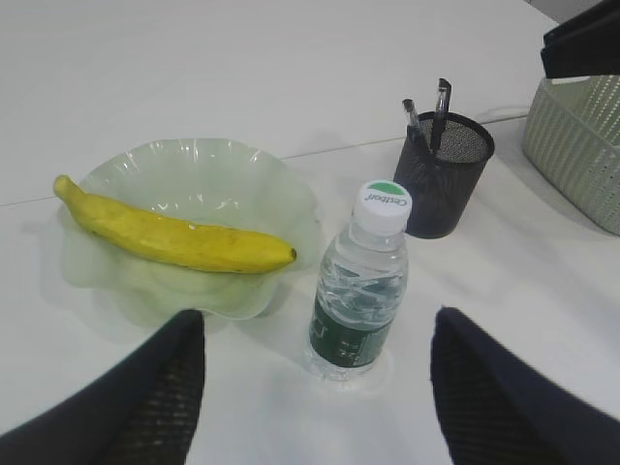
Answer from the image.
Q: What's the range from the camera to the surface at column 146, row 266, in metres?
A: 0.437 metres
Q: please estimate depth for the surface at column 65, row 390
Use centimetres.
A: 35.4 centimetres
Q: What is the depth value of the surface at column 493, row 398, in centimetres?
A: 8.5 centimetres
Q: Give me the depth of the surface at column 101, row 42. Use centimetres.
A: 71.3 centimetres
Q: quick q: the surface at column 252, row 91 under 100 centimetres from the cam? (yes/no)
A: Yes
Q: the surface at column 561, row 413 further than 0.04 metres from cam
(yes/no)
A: Yes
